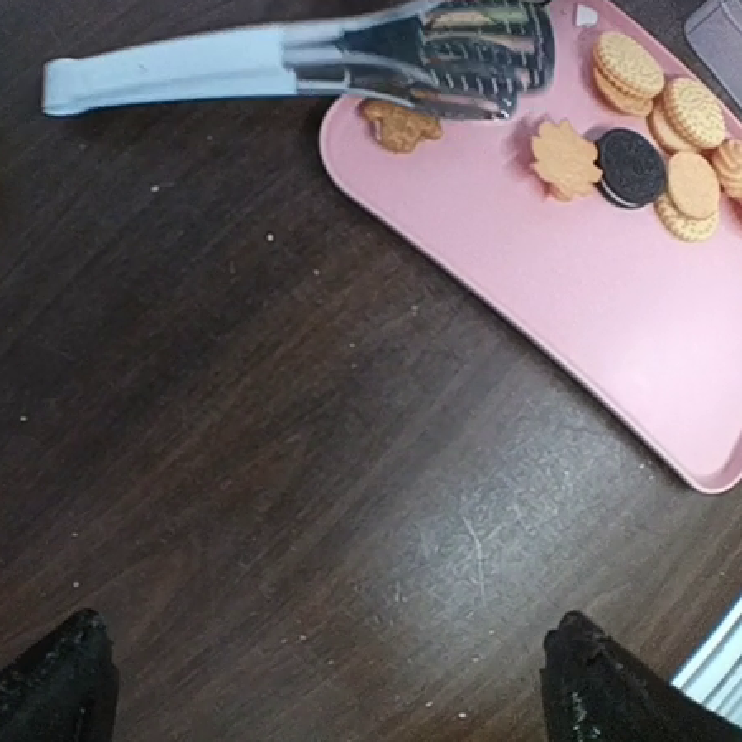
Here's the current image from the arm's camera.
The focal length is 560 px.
Relative to the brown flower-shaped cookie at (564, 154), is the camera's pointing error a leftward one?
(A) no
(B) yes
-> B
Within the frame, could more equal-width items be lined up side by side to the left of the brown flower-shaped cookie than to its right?
(A) yes
(B) no
-> A
To push the pink tray at (660, 321) off the nearer of the photo's left and right edges, which side of it do I poke, left or right?
(A) left
(B) right
-> A
